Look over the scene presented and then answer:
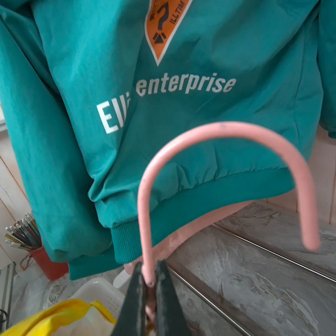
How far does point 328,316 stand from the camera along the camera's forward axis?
327 mm

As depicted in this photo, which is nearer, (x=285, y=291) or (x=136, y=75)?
(x=136, y=75)

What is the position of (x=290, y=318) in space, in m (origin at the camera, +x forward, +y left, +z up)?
(0.336, -0.204, -0.235)

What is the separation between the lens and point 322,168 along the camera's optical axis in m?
0.457

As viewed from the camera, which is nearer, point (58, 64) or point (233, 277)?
point (58, 64)

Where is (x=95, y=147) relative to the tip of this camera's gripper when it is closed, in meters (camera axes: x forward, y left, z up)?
(0.077, 0.062, 0.067)

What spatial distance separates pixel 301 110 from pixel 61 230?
0.327m

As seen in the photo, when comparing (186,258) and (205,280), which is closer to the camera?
(205,280)

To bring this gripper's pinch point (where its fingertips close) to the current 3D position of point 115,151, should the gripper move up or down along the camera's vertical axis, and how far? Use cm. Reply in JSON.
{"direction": "up", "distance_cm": 6.4}

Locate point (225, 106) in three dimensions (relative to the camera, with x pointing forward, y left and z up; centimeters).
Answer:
(26.5, -7.7, 7.9)

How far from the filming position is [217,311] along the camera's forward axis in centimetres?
36.6

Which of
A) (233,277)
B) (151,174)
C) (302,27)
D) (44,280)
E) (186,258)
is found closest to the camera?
(151,174)

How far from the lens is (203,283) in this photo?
16.53 inches

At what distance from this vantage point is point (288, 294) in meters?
0.366

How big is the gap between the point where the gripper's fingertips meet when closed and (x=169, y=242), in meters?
0.319

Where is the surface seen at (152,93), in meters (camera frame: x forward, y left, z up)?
(0.208, 0.019, 0.078)

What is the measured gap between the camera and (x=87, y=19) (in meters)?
0.149

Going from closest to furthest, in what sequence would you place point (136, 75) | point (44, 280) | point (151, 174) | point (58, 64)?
1. point (151, 174)
2. point (58, 64)
3. point (136, 75)
4. point (44, 280)

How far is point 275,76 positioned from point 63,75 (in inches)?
9.89

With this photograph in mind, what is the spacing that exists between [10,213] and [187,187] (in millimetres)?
690

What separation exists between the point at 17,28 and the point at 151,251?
0.192 metres

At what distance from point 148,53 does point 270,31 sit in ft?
0.470

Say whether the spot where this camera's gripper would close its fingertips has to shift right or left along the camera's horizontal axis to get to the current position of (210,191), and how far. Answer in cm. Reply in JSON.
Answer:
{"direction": "right", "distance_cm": 6.5}

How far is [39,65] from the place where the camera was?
159 millimetres

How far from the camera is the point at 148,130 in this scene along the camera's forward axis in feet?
0.694

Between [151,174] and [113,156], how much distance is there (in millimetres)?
111

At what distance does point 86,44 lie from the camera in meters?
0.148
